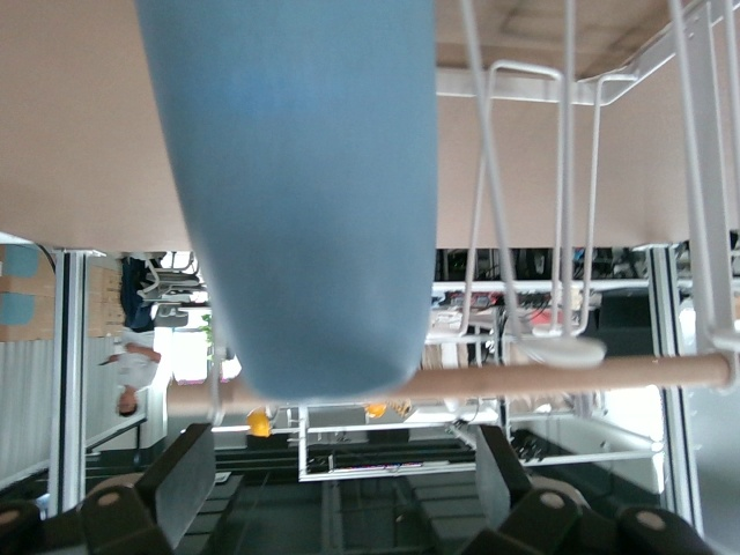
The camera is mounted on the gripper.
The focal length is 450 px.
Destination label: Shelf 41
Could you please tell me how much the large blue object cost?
Can't tell from the photo.
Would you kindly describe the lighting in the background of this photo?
The background has some very bright, washed-out patches alongside darker areas.
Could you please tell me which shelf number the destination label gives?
Shelf 41
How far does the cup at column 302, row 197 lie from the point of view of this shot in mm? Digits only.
115
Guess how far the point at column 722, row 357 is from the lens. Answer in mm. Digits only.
189
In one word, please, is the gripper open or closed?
Open
